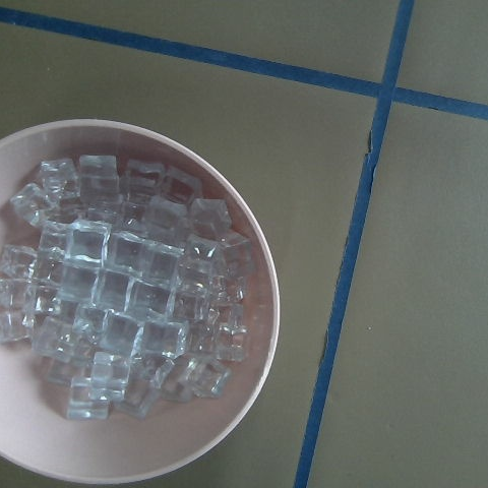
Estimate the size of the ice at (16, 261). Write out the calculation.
Physical span ≈ 2.0 cm
Edges: (15, 276), (18, 246)
Span in pixels = √((18 - 15)² + (276 - 246)²) = 30 px
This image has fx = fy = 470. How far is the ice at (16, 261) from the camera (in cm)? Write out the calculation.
Distance = focal length × physical span / span in pixels = 470 × 2.0 / 30 = 31.3 cm
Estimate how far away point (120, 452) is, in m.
0.28
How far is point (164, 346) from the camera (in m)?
0.30
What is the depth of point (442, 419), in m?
0.36
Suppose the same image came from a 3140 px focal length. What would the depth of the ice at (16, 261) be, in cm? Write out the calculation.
Distance = focal length × physical span / span in pixels = 3140 × 2.0 / 30 = 209.3 cm
